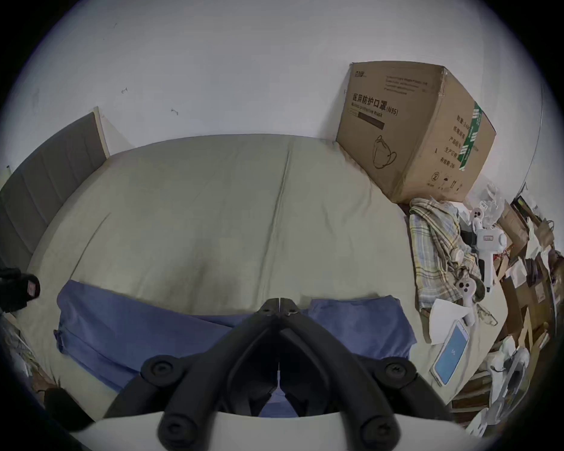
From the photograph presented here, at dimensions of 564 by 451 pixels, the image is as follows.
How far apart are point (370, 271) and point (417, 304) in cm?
13.4

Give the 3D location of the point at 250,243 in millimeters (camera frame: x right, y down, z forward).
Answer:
(-60, 36, 323)

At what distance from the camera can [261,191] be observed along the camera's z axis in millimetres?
447

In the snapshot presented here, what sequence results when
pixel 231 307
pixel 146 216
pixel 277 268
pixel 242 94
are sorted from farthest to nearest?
pixel 242 94 → pixel 146 216 → pixel 277 268 → pixel 231 307

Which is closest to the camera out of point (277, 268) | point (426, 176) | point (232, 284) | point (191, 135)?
point (232, 284)

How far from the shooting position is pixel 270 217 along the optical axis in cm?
38.0

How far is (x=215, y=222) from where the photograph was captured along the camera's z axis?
0.352 metres

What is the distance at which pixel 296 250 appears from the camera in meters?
0.323

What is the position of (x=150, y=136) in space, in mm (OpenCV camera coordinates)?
(-778, -531, 727)

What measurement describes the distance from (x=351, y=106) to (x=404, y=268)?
2.664ft

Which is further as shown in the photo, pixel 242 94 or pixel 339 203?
pixel 242 94

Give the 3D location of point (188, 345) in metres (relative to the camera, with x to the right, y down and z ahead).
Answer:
(-0.125, 0.160, 0.169)

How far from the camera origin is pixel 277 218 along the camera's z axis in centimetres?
38.0

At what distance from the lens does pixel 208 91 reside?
0.639 metres

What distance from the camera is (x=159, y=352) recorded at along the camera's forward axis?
0.500 feet

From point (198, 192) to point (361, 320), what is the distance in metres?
0.470

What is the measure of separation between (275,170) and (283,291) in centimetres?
39.5

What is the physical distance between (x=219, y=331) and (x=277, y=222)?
0.245 meters

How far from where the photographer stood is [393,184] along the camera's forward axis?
0.496m

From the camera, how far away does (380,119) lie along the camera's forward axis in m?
0.513

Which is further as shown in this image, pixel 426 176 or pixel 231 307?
pixel 426 176

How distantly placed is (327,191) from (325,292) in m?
0.306

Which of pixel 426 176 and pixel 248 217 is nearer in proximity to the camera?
pixel 248 217
